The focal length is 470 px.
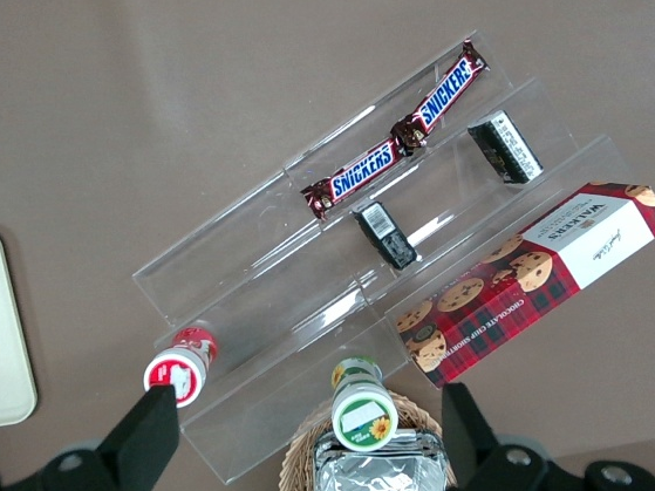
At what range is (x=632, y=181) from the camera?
0.578m

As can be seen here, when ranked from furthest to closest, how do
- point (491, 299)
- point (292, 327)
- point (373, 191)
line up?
1. point (292, 327)
2. point (373, 191)
3. point (491, 299)

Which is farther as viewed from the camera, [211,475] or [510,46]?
[211,475]

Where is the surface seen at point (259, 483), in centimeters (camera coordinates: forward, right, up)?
(64.6, -9.1, -32.1)

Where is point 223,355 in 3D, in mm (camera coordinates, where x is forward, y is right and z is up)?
(606, -133, -141)

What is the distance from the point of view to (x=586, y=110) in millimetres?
573

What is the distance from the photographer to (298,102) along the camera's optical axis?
0.568 meters

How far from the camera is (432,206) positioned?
0.591 meters

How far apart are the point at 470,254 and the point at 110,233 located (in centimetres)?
44.7

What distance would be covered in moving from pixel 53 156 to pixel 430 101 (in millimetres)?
453

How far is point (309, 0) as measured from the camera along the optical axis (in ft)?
1.806

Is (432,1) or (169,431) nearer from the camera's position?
(169,431)

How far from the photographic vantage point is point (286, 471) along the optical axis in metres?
0.584

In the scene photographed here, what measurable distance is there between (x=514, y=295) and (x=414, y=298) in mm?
204

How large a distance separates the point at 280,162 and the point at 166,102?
6.07 inches

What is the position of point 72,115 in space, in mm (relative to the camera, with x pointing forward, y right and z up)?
(570, -307, 157)

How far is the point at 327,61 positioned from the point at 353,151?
114mm

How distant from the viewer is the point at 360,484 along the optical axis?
0.563 metres

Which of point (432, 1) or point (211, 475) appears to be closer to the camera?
point (432, 1)

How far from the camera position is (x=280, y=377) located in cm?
58.7

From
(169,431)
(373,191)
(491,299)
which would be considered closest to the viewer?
(169,431)

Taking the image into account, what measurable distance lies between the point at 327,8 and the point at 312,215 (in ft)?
0.819

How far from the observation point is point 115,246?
58.8cm
